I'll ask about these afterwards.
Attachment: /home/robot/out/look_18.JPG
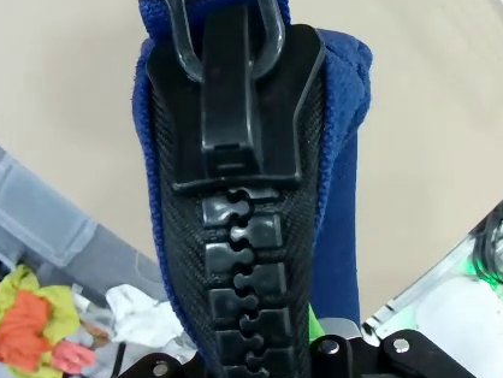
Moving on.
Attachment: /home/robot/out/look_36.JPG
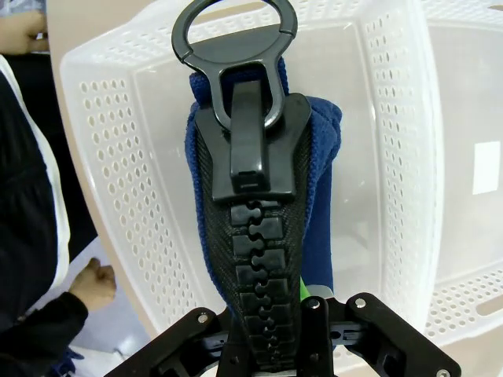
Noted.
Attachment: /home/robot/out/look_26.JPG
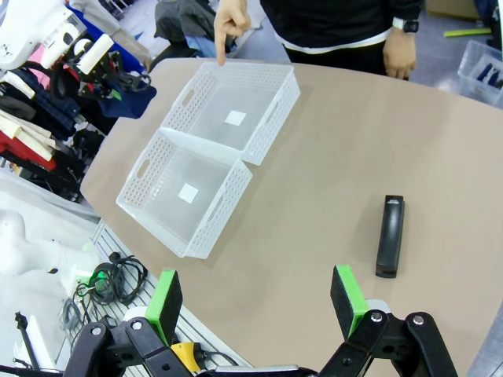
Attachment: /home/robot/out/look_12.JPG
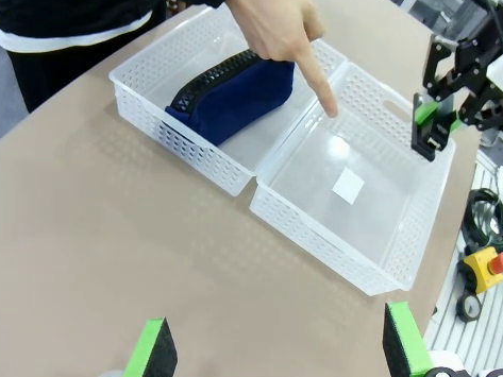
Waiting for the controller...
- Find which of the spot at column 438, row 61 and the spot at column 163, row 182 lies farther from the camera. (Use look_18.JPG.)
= spot at column 438, row 61
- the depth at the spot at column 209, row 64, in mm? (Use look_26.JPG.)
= 685
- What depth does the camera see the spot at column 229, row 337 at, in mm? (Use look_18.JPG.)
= 73
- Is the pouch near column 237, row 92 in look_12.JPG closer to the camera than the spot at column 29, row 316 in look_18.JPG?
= Yep
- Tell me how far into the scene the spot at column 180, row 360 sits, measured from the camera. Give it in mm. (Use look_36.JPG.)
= 83
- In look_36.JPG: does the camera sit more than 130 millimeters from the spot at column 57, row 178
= Yep
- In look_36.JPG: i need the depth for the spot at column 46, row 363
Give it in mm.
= 247
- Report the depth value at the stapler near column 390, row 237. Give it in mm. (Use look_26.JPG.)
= 362
